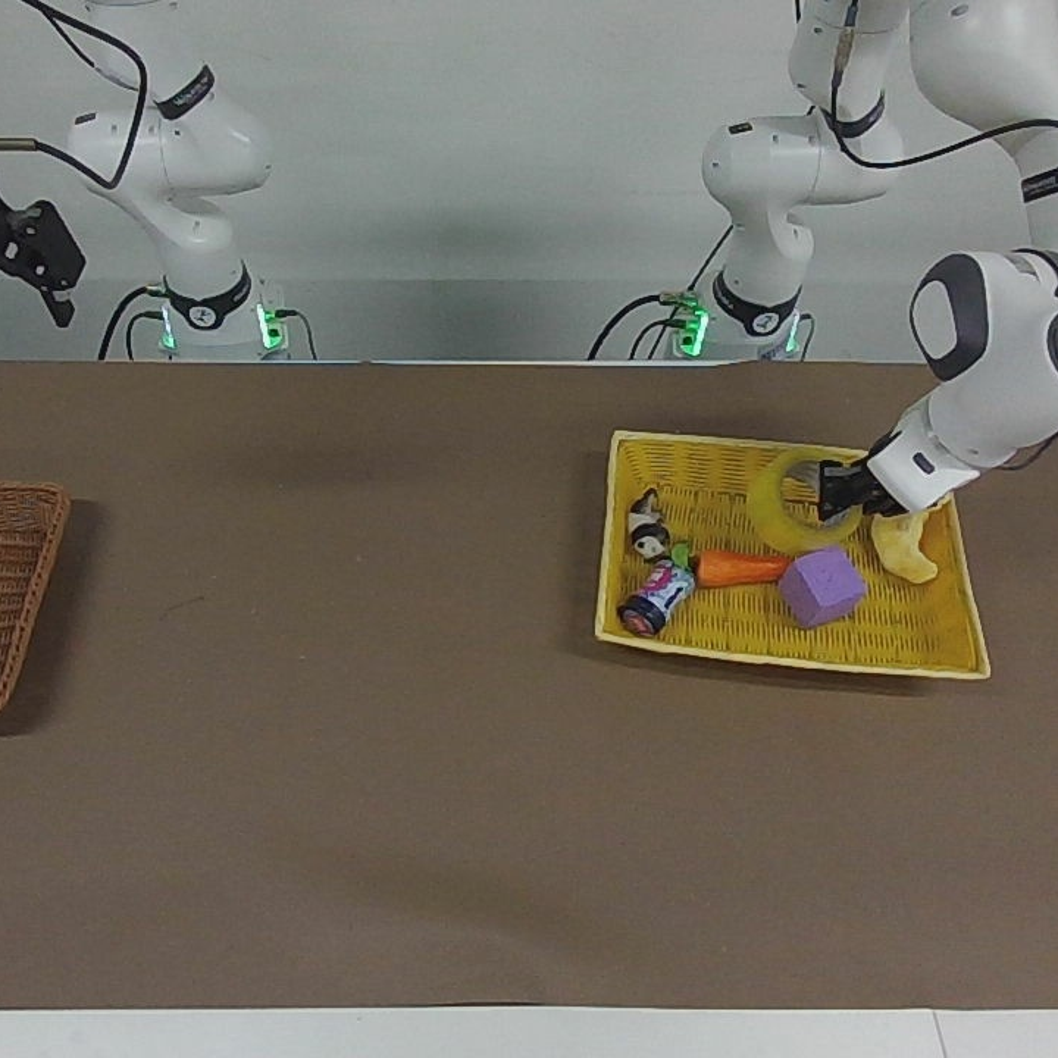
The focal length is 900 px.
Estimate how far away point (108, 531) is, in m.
1.07
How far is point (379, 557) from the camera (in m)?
1.06
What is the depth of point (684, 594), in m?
0.98
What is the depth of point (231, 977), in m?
0.79
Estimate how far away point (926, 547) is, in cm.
101.2
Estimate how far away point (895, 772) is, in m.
0.91
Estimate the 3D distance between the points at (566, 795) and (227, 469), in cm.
57.8
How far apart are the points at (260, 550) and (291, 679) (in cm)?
17.5
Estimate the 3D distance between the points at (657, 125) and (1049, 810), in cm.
127.2
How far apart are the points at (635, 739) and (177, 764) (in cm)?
46.5
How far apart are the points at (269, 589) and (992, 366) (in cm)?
74.3
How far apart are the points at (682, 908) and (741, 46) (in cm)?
138.8
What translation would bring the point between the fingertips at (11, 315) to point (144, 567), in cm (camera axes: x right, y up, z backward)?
-1.1, -21.4, -33.0
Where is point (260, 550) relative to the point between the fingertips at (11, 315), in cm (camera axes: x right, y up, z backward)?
12.0, -19.4, -34.6
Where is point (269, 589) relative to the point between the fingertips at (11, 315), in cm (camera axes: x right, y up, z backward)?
13.7, -23.9, -31.5
